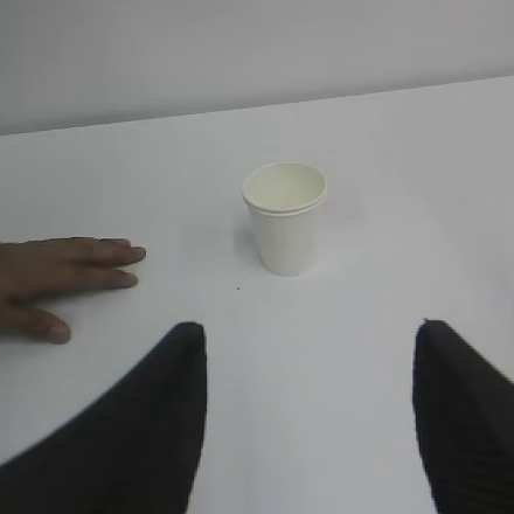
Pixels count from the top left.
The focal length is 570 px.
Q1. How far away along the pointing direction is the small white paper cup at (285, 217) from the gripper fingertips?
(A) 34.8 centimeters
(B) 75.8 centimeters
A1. A

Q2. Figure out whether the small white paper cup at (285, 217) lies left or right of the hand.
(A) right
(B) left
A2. B

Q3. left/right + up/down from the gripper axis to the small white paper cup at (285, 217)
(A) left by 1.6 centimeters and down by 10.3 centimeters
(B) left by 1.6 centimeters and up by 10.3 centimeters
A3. A

